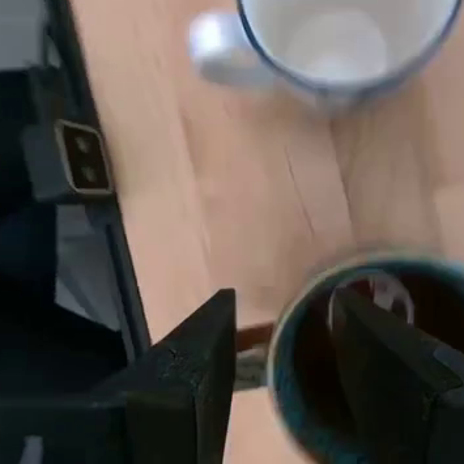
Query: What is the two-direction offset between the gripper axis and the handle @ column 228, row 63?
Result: 2.0 centimetres left, 6.0 centimetres up
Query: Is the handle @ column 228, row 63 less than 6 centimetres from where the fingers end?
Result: no
